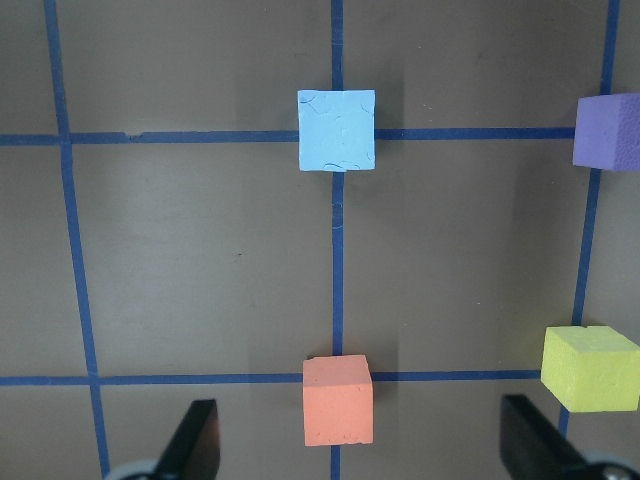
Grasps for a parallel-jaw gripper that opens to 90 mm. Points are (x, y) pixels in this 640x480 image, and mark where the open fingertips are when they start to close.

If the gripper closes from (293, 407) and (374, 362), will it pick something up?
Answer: Yes

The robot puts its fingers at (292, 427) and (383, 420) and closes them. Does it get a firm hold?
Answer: Yes

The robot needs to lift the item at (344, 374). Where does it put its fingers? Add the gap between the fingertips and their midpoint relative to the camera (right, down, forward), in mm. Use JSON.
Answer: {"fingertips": [[293, 397], [380, 395]], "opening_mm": 83, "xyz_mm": [10, 152, 440]}

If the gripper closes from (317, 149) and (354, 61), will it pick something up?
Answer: No

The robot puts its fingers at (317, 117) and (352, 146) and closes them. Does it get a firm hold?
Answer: No

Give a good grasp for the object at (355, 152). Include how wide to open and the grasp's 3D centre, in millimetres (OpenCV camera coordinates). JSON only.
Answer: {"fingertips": [[288, 131], [382, 131]], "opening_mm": 79, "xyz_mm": [8, -88, 388]}

